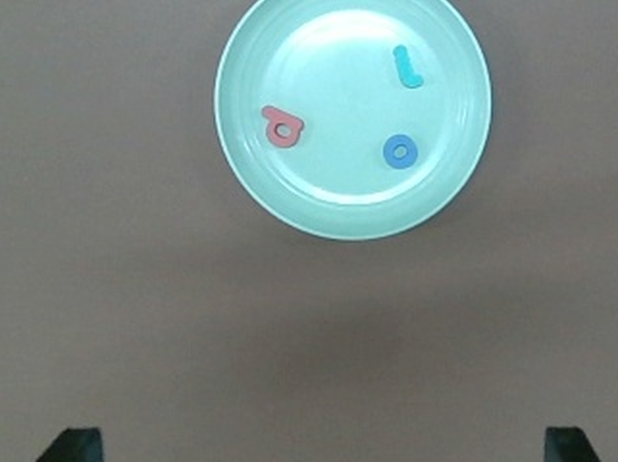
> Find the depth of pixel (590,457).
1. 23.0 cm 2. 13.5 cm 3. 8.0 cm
2
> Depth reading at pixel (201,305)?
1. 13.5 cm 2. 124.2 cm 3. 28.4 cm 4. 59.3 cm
4
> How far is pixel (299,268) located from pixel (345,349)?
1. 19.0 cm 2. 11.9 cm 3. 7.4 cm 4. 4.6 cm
3
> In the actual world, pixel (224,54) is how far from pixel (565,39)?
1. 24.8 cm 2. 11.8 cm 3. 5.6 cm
1
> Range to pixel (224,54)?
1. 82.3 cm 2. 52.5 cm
2
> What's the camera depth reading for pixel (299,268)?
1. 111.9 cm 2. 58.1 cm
2
